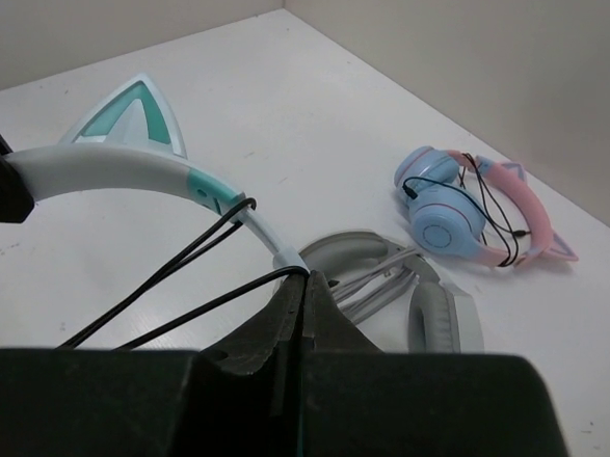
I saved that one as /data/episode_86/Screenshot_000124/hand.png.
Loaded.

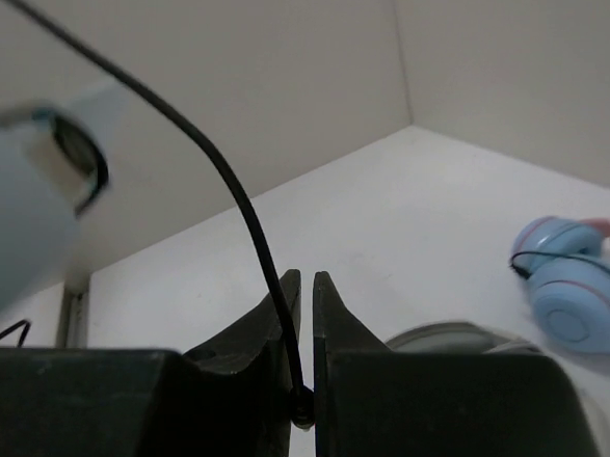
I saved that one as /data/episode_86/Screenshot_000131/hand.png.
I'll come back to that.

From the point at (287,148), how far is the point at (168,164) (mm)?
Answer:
218 millimeters
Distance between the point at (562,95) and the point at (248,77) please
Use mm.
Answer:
481 millimeters
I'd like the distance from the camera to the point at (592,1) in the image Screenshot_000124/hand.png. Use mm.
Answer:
444 millimeters
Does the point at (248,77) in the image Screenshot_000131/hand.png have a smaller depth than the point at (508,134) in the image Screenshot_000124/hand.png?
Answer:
no
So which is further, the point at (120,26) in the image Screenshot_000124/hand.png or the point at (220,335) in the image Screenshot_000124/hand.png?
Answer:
the point at (120,26) in the image Screenshot_000124/hand.png
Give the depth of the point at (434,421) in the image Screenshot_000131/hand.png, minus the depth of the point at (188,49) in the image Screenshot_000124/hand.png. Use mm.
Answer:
-670 millimeters
